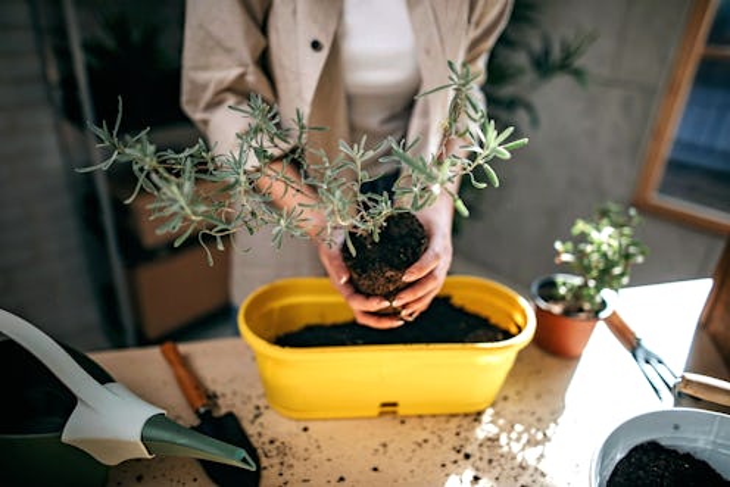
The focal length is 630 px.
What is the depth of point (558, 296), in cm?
91.2
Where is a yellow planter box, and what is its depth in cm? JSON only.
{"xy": [380, 364], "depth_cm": 70.4}
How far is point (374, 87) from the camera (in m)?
0.905
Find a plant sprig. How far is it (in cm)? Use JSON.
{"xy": [336, 183], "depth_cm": 61.2}
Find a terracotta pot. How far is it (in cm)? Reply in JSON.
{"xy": [561, 324], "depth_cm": 82.1}
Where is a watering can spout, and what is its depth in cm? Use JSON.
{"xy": [190, 443], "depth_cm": 59.1}
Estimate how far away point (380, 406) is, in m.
0.739
